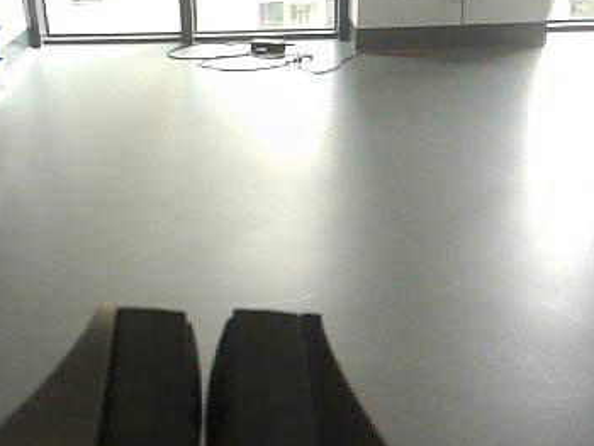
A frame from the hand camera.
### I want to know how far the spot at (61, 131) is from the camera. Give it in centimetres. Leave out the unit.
310.5

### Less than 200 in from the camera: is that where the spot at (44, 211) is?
Yes.

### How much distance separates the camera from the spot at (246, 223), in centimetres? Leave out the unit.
237.9

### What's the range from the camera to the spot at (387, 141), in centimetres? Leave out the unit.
292.4

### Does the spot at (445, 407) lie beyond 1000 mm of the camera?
Yes.

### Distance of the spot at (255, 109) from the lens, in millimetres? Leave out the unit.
3411

